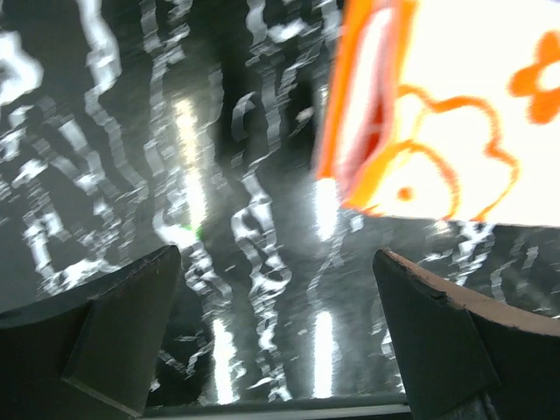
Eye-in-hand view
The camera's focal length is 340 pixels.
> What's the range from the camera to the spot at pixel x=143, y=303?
about 4.4 in
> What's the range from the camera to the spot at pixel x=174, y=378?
about 11.7 in
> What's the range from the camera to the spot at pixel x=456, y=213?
about 8.7 in
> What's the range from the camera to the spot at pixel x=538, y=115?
about 7.9 in
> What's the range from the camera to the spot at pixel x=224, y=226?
about 9.5 in
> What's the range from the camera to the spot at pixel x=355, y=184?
about 7.9 in
